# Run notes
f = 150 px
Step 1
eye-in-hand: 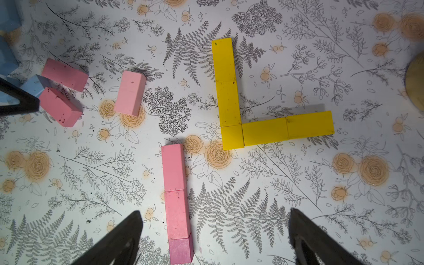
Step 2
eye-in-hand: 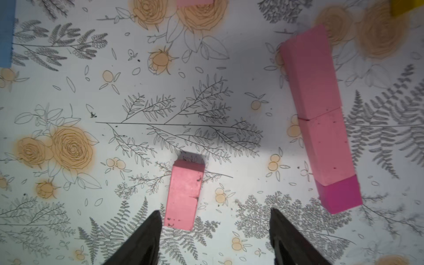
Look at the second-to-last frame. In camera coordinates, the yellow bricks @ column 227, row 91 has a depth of 8.4 in.
